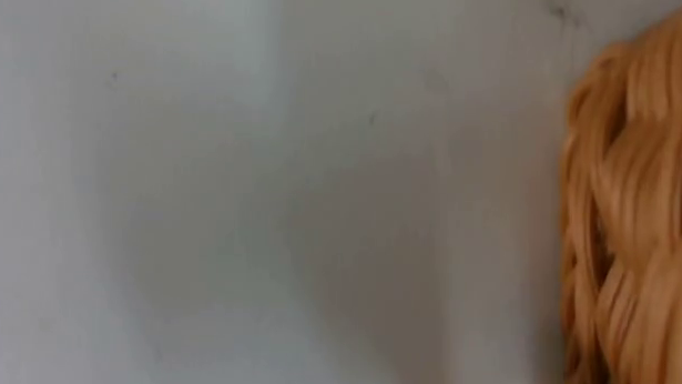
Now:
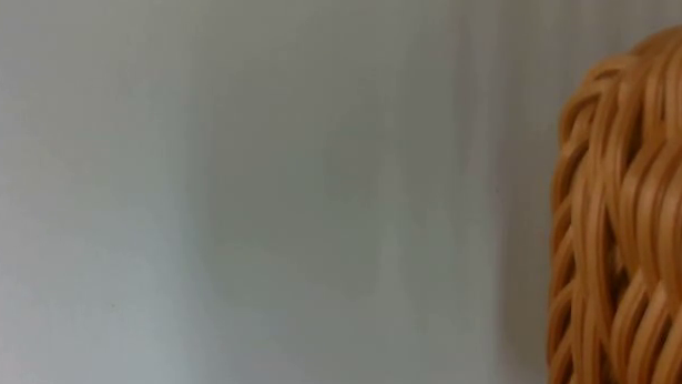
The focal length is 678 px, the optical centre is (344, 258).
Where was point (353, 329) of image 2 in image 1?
out of view
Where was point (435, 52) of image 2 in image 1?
out of view
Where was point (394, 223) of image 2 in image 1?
out of view
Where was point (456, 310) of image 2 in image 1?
out of view
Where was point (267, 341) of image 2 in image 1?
out of view
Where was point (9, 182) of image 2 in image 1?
out of view
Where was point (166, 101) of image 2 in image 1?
out of view
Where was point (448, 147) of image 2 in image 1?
out of view
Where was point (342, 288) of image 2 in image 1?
out of view
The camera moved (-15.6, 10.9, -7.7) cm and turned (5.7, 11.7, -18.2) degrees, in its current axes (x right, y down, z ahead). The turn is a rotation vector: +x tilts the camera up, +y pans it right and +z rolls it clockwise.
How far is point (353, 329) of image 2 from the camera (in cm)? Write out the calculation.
Same point in image 1: out of view, so can't triangulate
Depth by eye ≈ 19.0 cm
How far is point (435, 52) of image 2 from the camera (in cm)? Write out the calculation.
Same point in image 1: out of view, so can't triangulate
Depth by eye ≈ 17.2 cm
